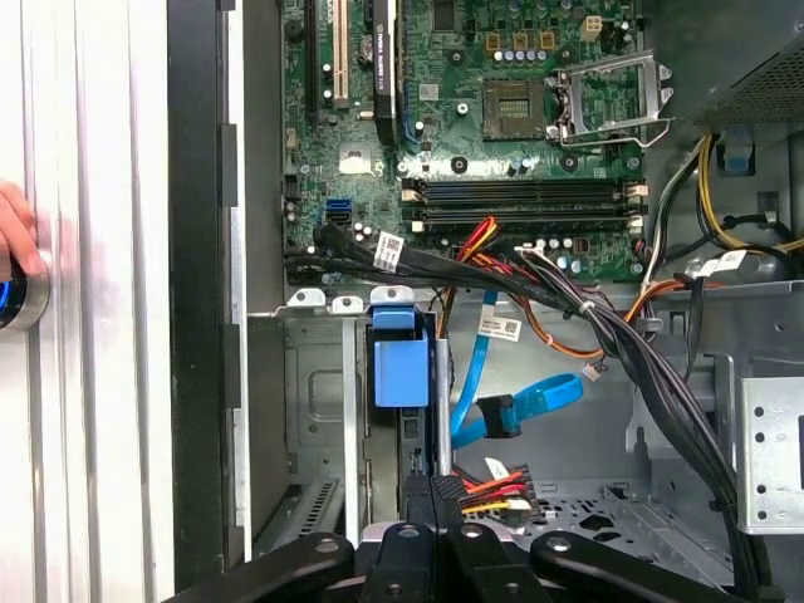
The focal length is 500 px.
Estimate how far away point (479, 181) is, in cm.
33.5
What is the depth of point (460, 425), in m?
0.270
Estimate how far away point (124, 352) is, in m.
0.363
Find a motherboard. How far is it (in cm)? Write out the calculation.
Location: (440, 116)
Edge pixels: (284, 140), (642, 140)
Size in pixels = 642 − 284 = 358 px
Physical size ≈ 23.8 cm
Depth = focal length × physical size ÷ size in pixels = 500 × 23.8 ÷ 358 = 33.2 cm
